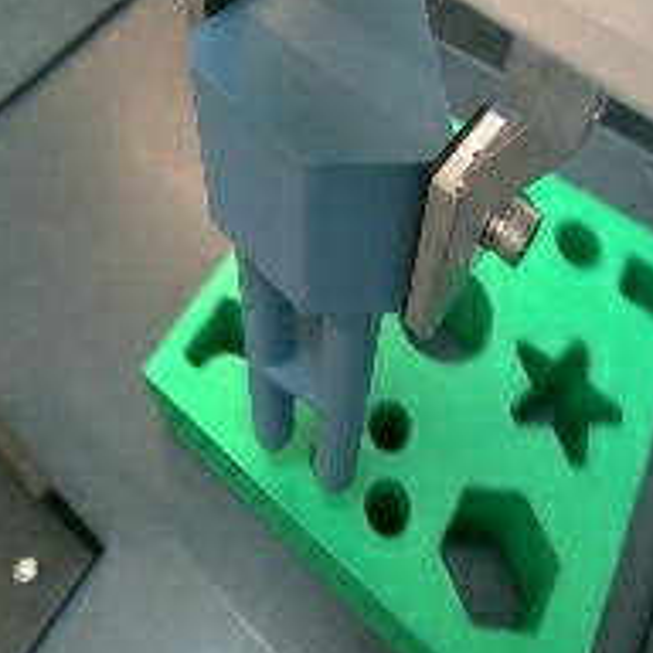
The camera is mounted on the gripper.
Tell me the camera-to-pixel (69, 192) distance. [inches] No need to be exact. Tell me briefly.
Pixel (69, 192) is at a depth of 16 in.
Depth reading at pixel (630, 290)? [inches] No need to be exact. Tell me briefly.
Pixel (630, 290) sits 13 in from the camera.
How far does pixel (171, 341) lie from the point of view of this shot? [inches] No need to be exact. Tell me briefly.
Along the camera's viewing axis, pixel (171, 341) is 11 in out.
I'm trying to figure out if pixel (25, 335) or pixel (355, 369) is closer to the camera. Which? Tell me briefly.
The nearer to the camera, of pixel (25, 335) and pixel (355, 369), is pixel (355, 369).
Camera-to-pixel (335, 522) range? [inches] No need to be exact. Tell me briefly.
Pixel (335, 522) appears at a camera distance of 10 in.
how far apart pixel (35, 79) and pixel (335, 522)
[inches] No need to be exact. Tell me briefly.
The direct distance between pixel (35, 79) and pixel (335, 522) works out to 16 in.
